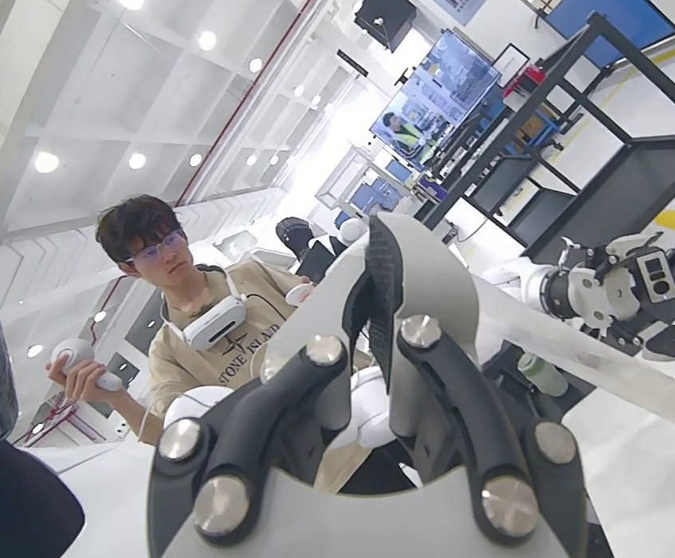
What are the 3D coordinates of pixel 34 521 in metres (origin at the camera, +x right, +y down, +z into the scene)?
(-0.211, 0.169, 0.303)

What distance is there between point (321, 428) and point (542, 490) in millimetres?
44

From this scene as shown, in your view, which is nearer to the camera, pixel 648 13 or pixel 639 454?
pixel 639 454

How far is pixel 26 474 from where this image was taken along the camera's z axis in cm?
32.7

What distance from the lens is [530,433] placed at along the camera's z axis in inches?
2.70

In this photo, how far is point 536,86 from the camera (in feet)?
2.26

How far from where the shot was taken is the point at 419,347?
3.27 inches

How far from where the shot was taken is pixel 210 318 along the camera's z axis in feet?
3.06

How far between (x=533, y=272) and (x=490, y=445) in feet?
1.59

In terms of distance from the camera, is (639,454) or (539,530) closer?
(539,530)

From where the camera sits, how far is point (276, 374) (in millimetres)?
84

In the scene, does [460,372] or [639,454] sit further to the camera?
[639,454]

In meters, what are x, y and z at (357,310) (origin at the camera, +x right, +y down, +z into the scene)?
(0.006, 0.009, 0.107)

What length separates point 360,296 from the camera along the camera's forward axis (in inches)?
4.31

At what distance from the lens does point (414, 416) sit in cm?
8.8

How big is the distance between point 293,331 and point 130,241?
0.92 m

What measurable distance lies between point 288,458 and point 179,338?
972mm

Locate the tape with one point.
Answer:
(605, 371)
